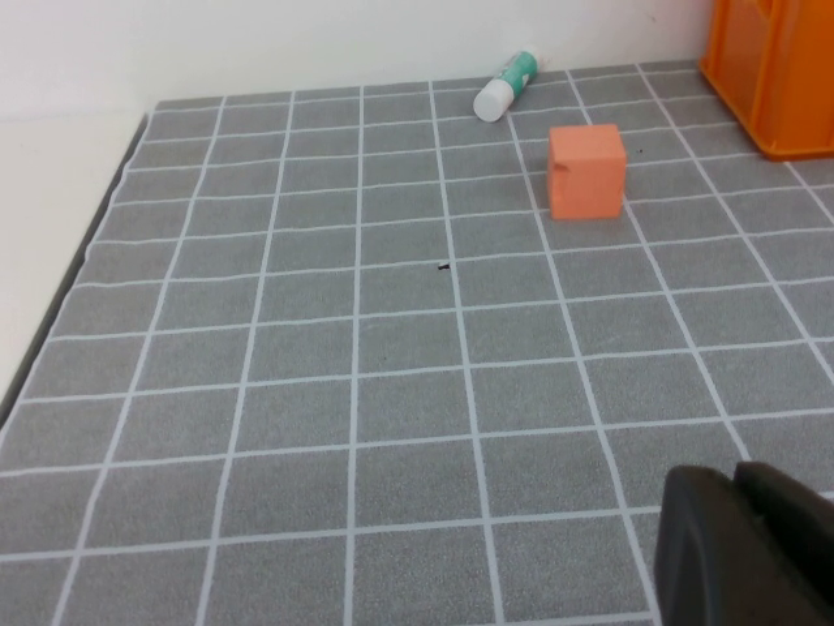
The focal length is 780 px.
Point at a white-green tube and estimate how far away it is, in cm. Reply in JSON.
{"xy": [504, 85], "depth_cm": 53.4}
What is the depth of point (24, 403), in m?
0.353
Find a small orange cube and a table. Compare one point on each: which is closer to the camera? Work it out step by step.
Small orange cube: at (585, 168), depth ≈ 41.3 cm
Table: at (391, 391), depth ≈ 34.0 cm
Comparison: 34.0 < 41.3
Answer: table
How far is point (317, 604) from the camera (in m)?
0.265
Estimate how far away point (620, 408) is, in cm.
32.3
